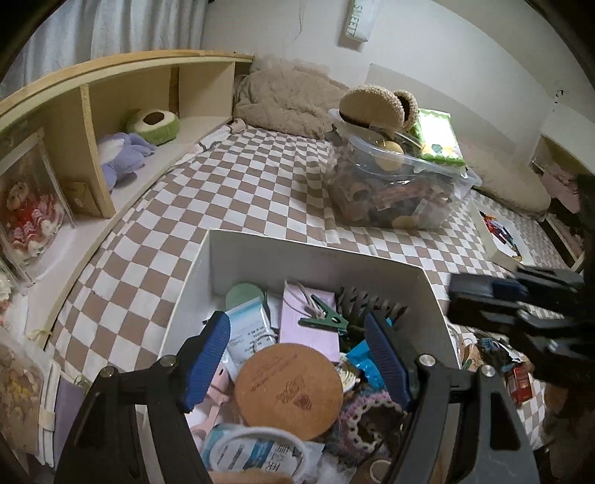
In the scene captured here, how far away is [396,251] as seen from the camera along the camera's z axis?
461 mm

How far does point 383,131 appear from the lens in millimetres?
364

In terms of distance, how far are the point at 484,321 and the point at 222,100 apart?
995 millimetres

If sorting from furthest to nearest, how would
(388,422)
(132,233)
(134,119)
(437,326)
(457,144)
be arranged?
(134,119), (457,144), (132,233), (437,326), (388,422)

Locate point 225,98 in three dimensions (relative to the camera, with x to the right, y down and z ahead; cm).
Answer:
(-27.7, -62.1, 72.2)

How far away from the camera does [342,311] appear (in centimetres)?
24.5

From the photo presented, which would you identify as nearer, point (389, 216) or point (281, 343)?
point (281, 343)

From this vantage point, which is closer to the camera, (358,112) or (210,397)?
(210,397)

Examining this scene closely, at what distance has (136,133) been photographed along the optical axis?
1.442 ft

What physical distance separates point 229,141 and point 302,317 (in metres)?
0.632

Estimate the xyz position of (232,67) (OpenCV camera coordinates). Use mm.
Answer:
(-238, -714, 627)

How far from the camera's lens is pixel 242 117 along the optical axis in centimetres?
76.7

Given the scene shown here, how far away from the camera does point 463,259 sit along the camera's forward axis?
481 millimetres

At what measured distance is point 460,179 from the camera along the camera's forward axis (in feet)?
1.248

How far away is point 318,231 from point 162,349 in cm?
37.2

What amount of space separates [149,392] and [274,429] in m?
0.125

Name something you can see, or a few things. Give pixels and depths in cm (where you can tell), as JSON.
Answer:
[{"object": "white flat box", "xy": [502, 235]}, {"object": "clear tub", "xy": [394, 186]}, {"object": "wooden shelf", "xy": [93, 111]}, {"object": "cork coaster", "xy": [288, 387], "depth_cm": 17.5}, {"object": "green clip", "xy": [325, 320], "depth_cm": 23.3}]

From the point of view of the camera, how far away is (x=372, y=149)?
1.142 feet
